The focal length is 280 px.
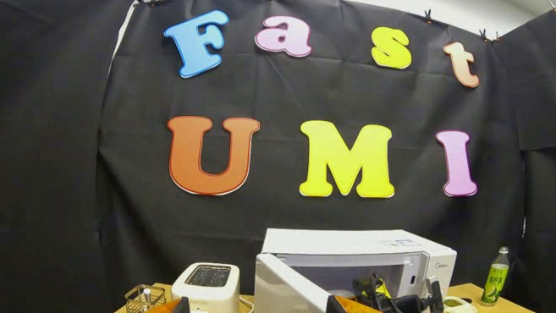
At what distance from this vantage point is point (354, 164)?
84.1cm

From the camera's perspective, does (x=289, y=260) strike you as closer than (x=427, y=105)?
Yes

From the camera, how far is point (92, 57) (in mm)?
686

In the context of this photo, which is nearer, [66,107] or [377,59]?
[66,107]

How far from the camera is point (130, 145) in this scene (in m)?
0.799

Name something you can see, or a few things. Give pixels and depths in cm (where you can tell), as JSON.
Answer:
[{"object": "white toaster", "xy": [208, 304], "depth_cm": 37.2}, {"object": "white microwave", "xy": [359, 257], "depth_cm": 44.7}, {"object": "small wire basket", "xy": [143, 297]}, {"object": "green bottle", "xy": [497, 274]}]

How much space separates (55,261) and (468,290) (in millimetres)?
1278

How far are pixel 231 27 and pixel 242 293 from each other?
1.067 m

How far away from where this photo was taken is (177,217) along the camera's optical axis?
772 mm

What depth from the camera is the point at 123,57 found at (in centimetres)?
83.0

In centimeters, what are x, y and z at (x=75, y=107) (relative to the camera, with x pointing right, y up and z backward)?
(-60.4, 19.2, -63.9)

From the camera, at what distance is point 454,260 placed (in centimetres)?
41.1

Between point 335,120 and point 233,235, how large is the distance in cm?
52.7

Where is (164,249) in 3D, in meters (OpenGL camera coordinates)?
(-0.360, -0.330, -0.754)

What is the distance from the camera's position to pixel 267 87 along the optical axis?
2.895ft

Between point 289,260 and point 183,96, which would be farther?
point 183,96

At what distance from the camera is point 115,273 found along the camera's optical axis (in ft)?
2.394

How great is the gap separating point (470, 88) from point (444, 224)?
0.679 m
